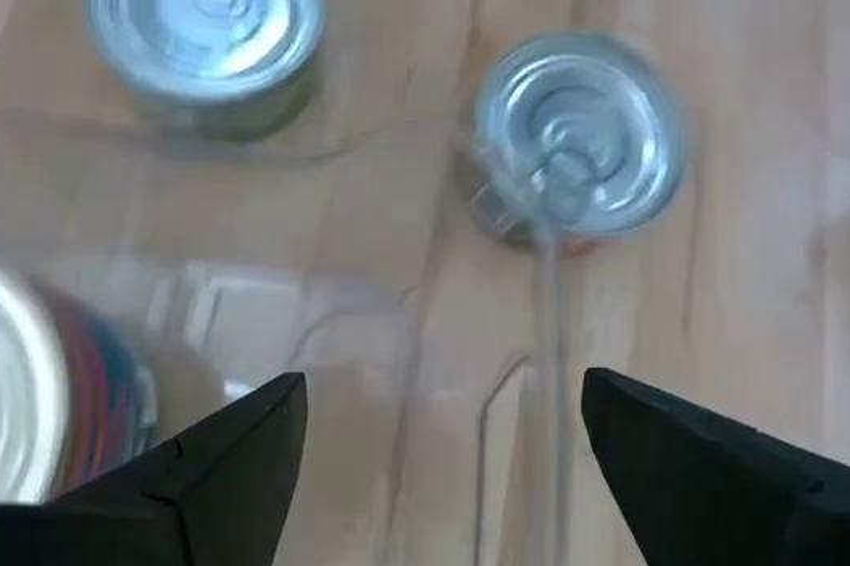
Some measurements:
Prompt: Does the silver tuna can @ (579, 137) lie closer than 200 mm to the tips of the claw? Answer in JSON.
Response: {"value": true}

